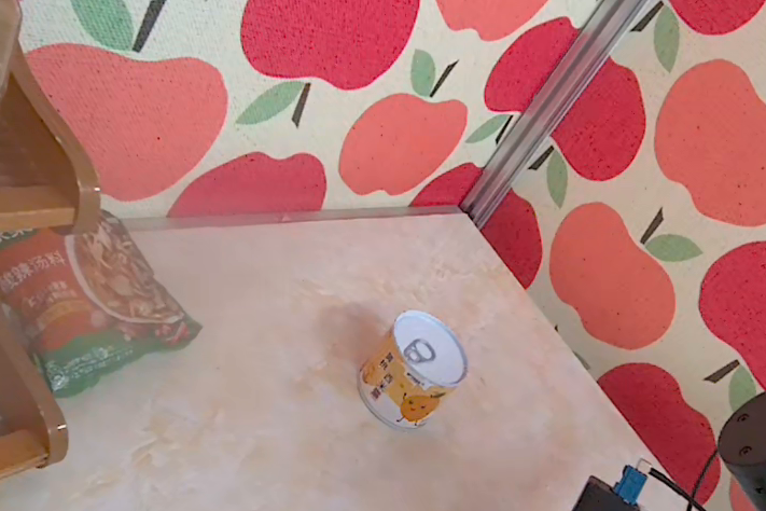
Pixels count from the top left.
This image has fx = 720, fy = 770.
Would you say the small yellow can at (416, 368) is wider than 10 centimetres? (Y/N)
N

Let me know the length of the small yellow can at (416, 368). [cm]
Approx. 9.1 centimetres

